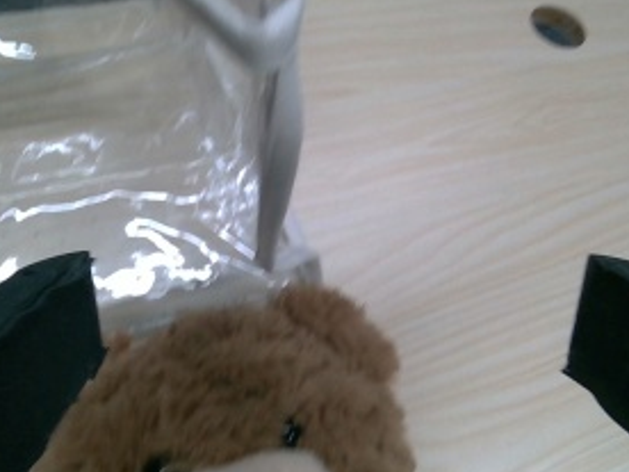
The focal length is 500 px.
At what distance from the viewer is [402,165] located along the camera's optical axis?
1.116 ft

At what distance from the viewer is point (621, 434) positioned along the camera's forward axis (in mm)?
286

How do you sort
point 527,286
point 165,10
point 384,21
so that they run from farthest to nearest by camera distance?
point 384,21
point 165,10
point 527,286

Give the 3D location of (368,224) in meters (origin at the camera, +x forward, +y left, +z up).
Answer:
(0.315, -0.033, 0.007)

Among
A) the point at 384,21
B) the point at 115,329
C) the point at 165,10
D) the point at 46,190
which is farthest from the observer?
the point at 384,21

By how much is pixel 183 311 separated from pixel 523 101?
298mm

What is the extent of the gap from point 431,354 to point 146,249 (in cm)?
17.4

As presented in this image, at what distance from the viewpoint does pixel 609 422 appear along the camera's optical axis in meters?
0.29

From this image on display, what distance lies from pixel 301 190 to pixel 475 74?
0.18 metres

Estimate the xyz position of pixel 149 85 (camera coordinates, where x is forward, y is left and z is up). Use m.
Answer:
(0.330, 0.112, 0.101)

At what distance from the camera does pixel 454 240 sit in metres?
0.32

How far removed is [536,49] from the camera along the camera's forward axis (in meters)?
0.42

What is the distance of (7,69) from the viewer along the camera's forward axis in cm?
31.4

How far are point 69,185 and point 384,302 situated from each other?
20.0 cm

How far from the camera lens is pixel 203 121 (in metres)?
0.33

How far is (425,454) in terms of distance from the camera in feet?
0.86

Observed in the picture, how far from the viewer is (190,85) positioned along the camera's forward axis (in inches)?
13.24

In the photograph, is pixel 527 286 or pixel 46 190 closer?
pixel 46 190

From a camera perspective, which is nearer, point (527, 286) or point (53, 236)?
point (53, 236)

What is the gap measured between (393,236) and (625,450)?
0.580 ft

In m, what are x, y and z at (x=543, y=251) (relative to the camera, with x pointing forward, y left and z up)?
(0.330, -0.149, -0.011)

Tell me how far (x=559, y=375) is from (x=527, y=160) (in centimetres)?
15.1

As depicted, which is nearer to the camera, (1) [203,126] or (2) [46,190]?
(2) [46,190]
